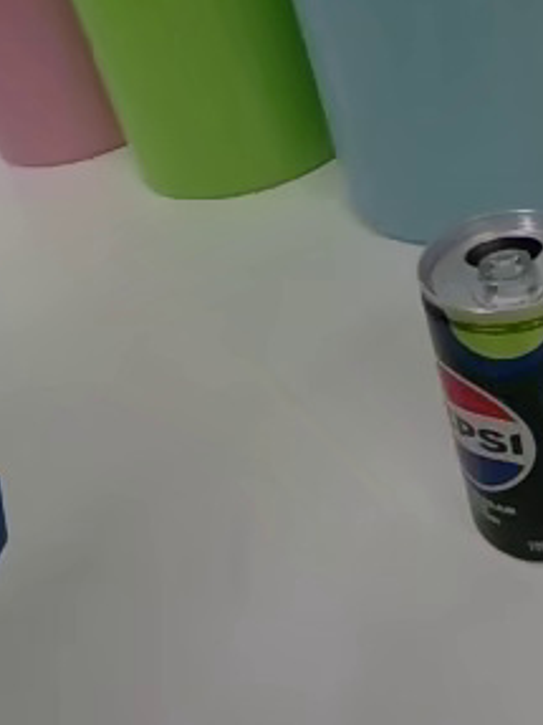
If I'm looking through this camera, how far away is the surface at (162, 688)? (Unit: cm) ~33.2cm
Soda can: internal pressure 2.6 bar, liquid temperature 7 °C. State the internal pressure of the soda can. The soda can's internal pressure is 2.6 bar.
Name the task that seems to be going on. Possibly sorting cans into bins
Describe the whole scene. A dark soda can stands on a pale, smooth surface at the right. Pink, green and blue containers are lined up behind it, and a sliver of something blue shows at the left edge. The rest of the surface is empty.
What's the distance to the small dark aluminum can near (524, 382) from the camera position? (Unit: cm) ~28.0cm
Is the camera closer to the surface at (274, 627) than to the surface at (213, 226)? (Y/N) Y
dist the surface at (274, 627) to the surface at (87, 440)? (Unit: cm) ~14.1cm
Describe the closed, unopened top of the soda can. The can's top isn't closed; it has already been opened.
